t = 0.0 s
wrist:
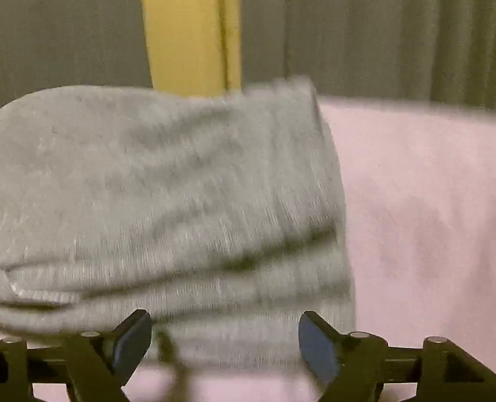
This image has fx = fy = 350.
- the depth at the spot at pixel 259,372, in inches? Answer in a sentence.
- From the lens, the spot at pixel 259,372 is about 6.5 inches away.
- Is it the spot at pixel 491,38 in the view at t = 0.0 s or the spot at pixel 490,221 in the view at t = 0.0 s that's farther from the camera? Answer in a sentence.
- Of the two, the spot at pixel 491,38 in the view at t = 0.0 s and the spot at pixel 490,221 in the view at t = 0.0 s, the farther is the spot at pixel 491,38 in the view at t = 0.0 s.
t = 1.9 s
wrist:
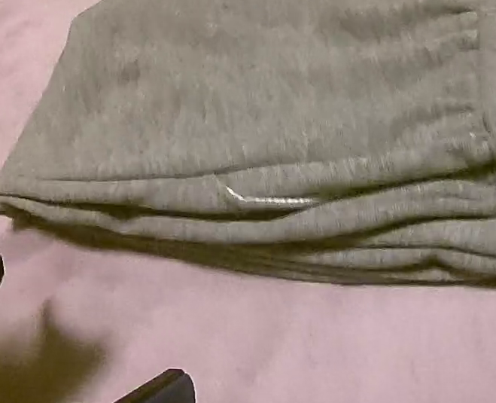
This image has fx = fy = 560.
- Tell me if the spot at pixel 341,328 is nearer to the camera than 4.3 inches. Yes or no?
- No.
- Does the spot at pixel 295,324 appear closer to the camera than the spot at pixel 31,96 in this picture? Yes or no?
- Yes.
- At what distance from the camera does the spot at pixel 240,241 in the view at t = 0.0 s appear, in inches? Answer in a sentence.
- As far as I can tell, the spot at pixel 240,241 in the view at t = 0.0 s is 6.8 inches from the camera.
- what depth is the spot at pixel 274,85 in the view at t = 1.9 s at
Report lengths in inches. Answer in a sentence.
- The spot at pixel 274,85 in the view at t = 1.9 s sits 11.8 inches from the camera.
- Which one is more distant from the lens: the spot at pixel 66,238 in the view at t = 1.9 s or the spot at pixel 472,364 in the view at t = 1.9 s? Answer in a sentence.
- Of the spot at pixel 66,238 in the view at t = 1.9 s and the spot at pixel 472,364 in the view at t = 1.9 s, the one sitting further away is the spot at pixel 66,238 in the view at t = 1.9 s.
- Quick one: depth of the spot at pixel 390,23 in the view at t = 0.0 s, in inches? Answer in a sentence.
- The spot at pixel 390,23 in the view at t = 0.0 s is at a depth of 39.3 inches.
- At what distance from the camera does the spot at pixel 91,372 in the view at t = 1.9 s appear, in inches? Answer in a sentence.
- The spot at pixel 91,372 in the view at t = 1.9 s lies at roughly 10.3 inches from the camera.
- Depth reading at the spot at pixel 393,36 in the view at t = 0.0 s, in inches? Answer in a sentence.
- The scene depth at the spot at pixel 393,36 in the view at t = 0.0 s is 40.2 inches.
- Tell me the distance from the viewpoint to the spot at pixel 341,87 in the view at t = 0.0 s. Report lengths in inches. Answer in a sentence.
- Relative to the camera, the spot at pixel 341,87 in the view at t = 0.0 s sits at a depth of 44.4 inches.
